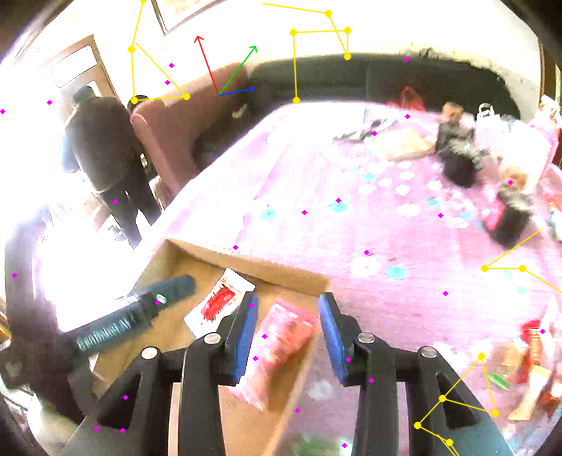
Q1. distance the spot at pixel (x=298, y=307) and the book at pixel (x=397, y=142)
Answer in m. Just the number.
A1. 0.314

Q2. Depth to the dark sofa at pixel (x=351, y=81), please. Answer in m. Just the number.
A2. 0.979

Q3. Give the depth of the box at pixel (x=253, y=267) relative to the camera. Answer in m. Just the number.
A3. 0.189

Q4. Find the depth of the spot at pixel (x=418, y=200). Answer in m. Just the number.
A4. 0.228

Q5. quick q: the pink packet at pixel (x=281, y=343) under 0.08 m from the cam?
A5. No

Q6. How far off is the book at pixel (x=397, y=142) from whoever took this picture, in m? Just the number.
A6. 0.306

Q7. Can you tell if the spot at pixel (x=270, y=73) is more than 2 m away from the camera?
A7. No

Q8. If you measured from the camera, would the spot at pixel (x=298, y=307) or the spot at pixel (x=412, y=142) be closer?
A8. spot at pixel (x=298, y=307)

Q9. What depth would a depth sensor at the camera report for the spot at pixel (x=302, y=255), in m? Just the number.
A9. 0.218

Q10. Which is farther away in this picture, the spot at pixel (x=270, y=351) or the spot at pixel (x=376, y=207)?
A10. spot at pixel (x=376, y=207)

